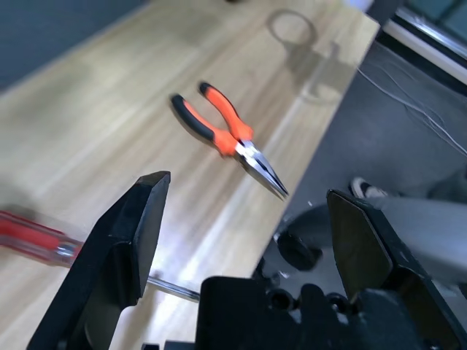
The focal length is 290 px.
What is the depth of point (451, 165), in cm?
132.6
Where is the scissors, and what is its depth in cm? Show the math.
Location: (232, 142)
Opposite edges: (221, 154), (249, 126)
Span in the image = √((249 - 221)² + (154 - 126)²) = 40 px
Physical span ≈ 4.6 cm
Depth = focal length × physical span / span in the image = 290 × 4.6 / 40 = 33.4 cm
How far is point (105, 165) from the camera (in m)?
0.282
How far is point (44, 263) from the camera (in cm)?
23.2
